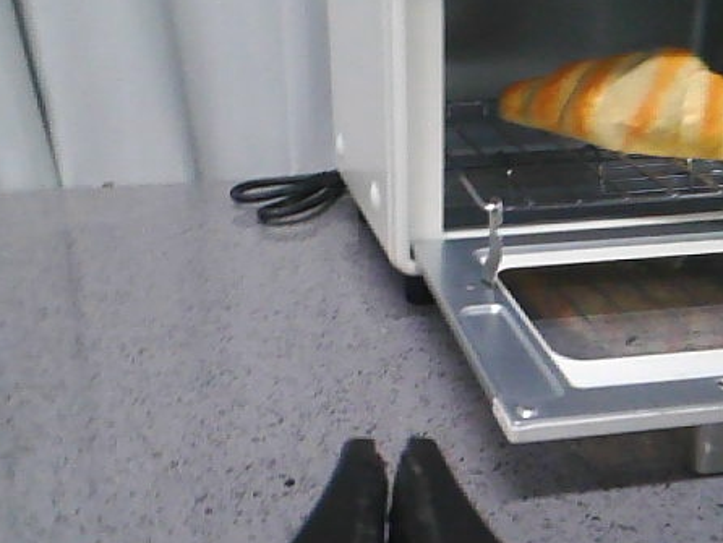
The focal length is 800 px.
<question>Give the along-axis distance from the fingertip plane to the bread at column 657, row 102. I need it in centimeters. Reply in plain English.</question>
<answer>The bread at column 657, row 102 lies ahead of the gripper tips, along the gripper axis, by 30.0 cm.</answer>
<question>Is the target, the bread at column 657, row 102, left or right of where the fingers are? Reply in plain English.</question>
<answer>With the gripper as reference, the bread at column 657, row 102 sits to the right.</answer>
